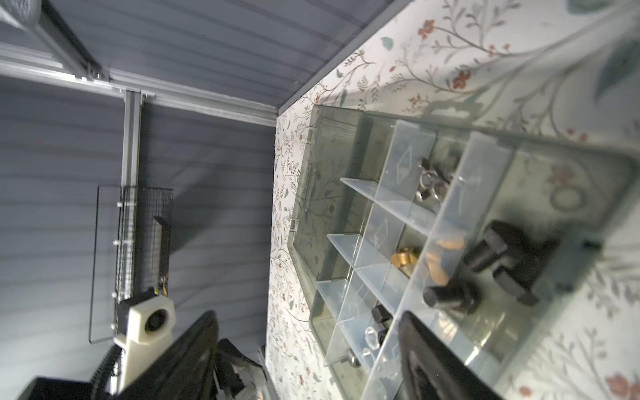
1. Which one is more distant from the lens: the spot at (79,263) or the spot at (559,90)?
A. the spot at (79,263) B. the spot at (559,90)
A
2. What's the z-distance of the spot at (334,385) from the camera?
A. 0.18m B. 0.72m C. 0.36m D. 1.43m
C
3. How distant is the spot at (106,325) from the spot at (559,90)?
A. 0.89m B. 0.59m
A
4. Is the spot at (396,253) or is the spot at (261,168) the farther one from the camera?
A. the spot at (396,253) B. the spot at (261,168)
B
